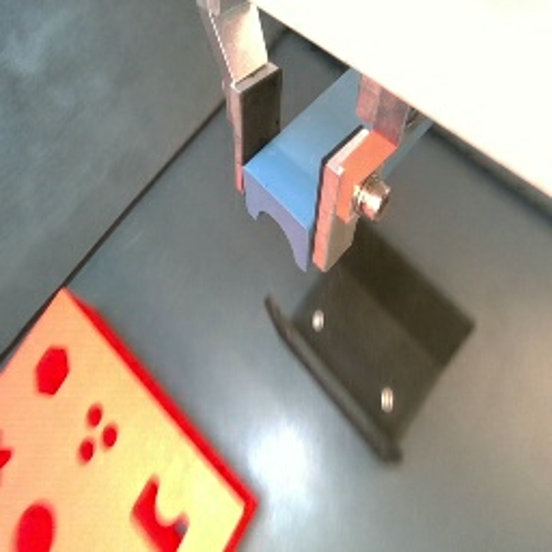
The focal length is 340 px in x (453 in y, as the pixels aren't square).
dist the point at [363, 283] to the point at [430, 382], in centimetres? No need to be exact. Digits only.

8

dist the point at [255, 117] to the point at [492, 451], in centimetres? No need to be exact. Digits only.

26

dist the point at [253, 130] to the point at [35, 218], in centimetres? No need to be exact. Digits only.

32

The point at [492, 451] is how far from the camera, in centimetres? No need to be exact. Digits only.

26

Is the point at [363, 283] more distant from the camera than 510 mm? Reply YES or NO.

NO

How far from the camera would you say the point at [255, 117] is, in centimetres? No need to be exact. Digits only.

14

